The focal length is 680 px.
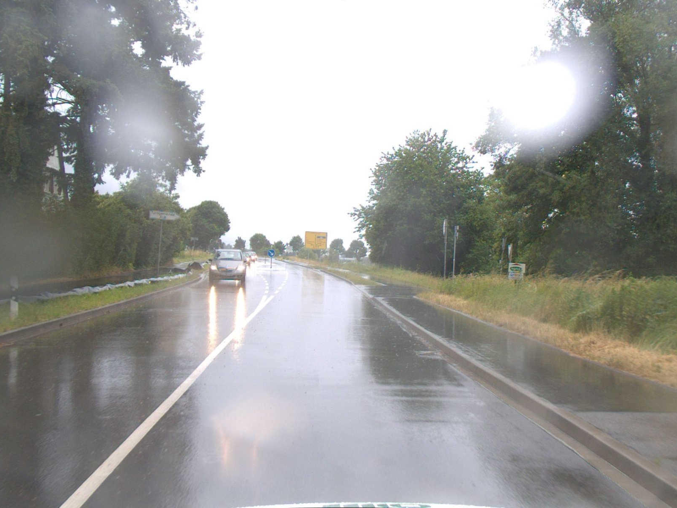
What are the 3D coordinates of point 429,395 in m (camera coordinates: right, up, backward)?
(0.99, -1.47, -7.44)

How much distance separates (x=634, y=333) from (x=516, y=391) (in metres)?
4.62

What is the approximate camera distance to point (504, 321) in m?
15.5

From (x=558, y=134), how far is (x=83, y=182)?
27.1m

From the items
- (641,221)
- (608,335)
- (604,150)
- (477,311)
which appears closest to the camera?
(608,335)

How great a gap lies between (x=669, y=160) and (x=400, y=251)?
1642 inches

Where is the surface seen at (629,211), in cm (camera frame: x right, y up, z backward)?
(1773, 245, -4158)

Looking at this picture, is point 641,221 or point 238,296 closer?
point 238,296

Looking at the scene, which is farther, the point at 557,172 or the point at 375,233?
the point at 375,233

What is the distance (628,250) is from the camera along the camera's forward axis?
117 ft

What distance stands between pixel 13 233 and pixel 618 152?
28.4 m

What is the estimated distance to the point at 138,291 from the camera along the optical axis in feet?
70.9

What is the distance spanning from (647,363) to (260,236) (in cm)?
4949

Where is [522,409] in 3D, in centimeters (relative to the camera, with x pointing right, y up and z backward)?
(191, -153, -708)

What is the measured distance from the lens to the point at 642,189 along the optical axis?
37943 millimetres

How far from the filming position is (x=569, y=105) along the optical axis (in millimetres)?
35261

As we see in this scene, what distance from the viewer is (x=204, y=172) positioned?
38.6 metres

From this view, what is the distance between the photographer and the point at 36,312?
44.3 ft

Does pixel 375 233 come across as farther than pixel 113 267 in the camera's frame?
Yes

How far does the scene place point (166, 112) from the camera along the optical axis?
77.5 feet

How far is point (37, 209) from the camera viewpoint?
26207mm

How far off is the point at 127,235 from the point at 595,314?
25.2 metres

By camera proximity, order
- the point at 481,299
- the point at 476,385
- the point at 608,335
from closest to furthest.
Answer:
the point at 476,385, the point at 608,335, the point at 481,299
